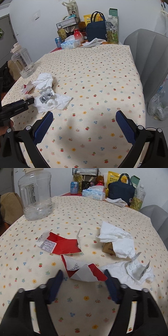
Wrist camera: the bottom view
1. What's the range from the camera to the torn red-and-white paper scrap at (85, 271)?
10.6 cm.
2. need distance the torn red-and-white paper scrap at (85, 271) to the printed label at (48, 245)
9.9 cm.
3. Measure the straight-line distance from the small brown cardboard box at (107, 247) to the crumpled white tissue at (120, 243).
3.1 cm.
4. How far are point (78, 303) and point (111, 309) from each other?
5.2 cm.
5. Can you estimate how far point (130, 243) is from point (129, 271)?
5.4 cm.
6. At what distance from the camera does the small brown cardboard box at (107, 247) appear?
15.4 cm.
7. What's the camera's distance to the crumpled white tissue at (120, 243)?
13.2 cm.
